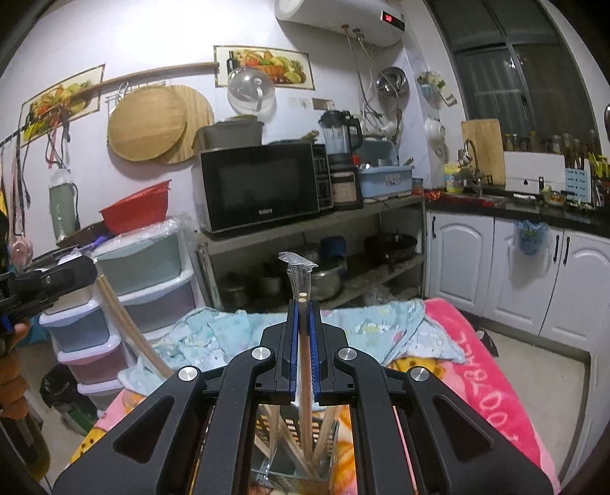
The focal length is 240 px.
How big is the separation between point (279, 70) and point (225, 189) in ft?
2.910

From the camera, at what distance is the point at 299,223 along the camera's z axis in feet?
2.623

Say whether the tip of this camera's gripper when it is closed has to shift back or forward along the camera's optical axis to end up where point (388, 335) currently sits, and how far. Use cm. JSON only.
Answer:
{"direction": "forward", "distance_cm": 31.7}

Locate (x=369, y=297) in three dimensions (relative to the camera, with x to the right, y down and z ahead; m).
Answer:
(0.320, 0.228, 1.078)

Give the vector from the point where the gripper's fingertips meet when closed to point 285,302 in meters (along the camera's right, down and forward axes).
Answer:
(-0.073, 0.186, 0.840)

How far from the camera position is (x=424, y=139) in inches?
51.31

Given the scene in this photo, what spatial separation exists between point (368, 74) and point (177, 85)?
127.6 centimetres

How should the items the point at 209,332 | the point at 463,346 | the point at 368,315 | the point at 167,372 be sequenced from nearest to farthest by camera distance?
the point at 167,372 < the point at 463,346 < the point at 209,332 < the point at 368,315

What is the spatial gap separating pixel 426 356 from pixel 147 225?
0.833 metres

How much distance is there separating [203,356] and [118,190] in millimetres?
819

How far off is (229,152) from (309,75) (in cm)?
90.6

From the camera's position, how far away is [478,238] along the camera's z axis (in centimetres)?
96.3

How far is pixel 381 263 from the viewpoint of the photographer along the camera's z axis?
1.246 meters

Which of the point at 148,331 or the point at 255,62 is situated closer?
the point at 148,331

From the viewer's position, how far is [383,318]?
1.760 feet

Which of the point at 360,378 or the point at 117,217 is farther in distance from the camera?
the point at 117,217

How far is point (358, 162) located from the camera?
105.6cm

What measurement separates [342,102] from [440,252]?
1.088 m

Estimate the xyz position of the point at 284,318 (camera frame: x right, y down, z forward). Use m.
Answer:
(-0.049, 0.181, 0.598)

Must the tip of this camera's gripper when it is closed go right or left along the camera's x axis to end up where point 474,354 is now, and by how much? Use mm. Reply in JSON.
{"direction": "right", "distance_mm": 347}

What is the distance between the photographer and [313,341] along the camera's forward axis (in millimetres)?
88

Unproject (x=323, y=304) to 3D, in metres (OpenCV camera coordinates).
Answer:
(0.086, 0.222, 0.938)

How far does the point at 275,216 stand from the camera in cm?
76.5

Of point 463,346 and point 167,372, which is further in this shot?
point 463,346

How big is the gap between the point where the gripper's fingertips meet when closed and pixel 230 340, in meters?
0.421

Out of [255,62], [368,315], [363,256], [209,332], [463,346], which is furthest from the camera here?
[363,256]

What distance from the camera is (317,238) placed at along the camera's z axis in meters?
1.303
